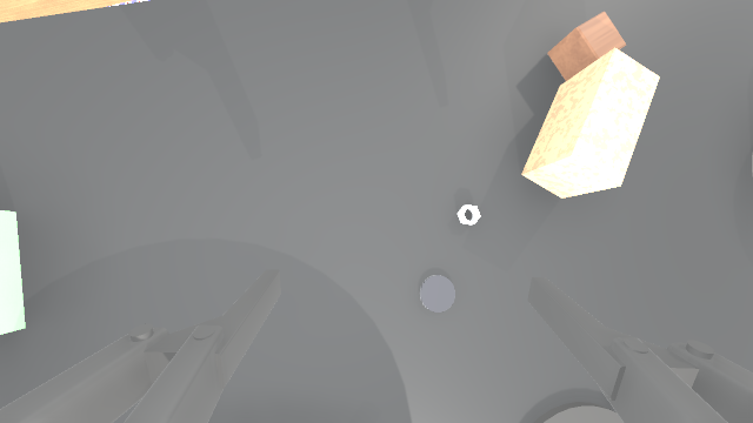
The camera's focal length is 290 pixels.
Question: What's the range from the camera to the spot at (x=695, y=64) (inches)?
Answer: 8 inches.

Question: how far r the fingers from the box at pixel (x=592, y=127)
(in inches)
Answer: 4 inches.

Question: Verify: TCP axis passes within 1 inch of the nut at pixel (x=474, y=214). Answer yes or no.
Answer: No.

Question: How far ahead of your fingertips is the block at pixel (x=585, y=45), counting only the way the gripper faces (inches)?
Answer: 3 inches.

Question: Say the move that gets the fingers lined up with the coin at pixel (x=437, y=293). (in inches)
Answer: Right by 1 inch / down by 1 inch.

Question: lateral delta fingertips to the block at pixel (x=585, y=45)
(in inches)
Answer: Right by 4 inches.

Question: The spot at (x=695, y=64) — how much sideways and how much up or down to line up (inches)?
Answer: Right by 8 inches / up by 4 inches.

